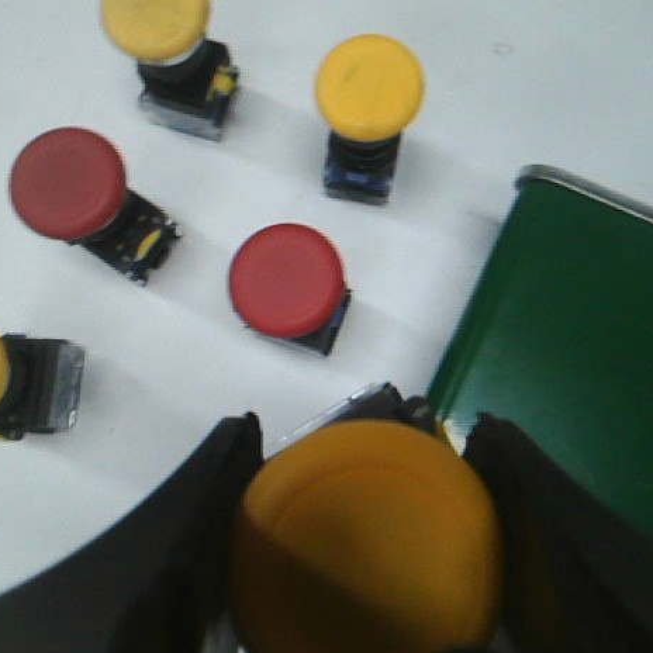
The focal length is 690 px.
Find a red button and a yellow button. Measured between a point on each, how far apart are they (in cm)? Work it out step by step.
Red button: pixel (68, 179), depth ≈ 22.9 cm
Yellow button: pixel (370, 83), depth ≈ 23.7 cm
Offset in the image plane ≈ 10.6 cm
Depth offset = 23.7 - 22.9 = 0.8 cm
Straight-line distance = √(offset in the image plane² + depth offset²) = √(10.6² + 0.8²) = 10.6 cm
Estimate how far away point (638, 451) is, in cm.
22.2
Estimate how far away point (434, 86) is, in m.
0.32
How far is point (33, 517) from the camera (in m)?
0.28
